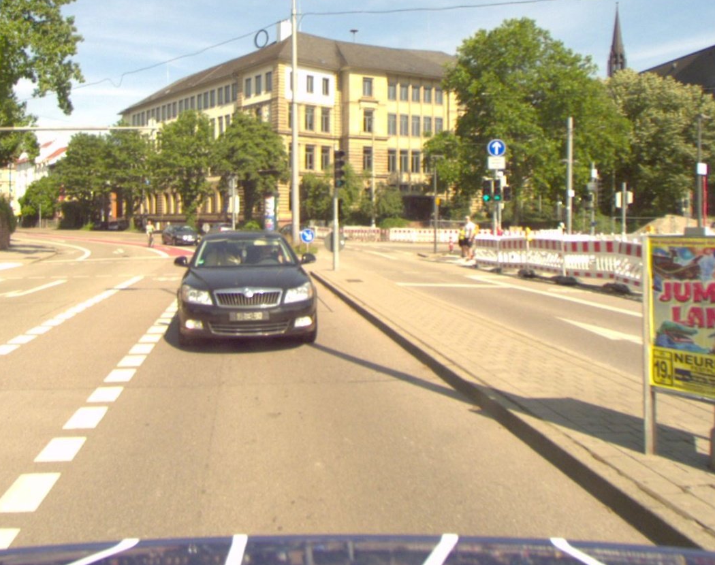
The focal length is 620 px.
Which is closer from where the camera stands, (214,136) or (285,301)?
(285,301)

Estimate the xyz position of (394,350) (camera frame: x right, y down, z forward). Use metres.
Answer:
(0.36, 0.83, 8.12)

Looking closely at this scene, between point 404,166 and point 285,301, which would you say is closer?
point 285,301

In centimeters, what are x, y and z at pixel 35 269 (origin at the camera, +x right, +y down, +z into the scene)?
(-1231, -41, 2171)

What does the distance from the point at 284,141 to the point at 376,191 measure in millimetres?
10199

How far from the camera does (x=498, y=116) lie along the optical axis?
189 ft

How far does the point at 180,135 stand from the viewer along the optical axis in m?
68.7

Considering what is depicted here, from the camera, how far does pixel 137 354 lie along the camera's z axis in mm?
7753

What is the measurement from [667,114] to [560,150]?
11319 mm

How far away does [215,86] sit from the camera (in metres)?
75.4

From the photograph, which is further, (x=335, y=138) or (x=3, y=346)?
(x=335, y=138)

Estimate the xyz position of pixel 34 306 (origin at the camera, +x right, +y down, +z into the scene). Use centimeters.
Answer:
(-682, 53, 1204)

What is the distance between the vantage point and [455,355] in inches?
289

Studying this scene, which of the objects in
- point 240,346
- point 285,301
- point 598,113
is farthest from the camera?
point 598,113

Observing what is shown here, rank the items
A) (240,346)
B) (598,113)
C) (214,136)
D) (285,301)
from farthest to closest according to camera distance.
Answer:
(214,136) > (598,113) > (240,346) > (285,301)

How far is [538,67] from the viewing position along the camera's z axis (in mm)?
59909

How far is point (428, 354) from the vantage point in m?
7.36

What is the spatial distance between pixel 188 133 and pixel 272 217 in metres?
18.5

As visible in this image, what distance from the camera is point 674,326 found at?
3.79 meters

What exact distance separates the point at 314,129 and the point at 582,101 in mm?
27552

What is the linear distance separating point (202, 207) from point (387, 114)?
24.9 meters

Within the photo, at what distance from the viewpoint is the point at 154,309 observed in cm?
1163

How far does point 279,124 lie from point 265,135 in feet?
21.4
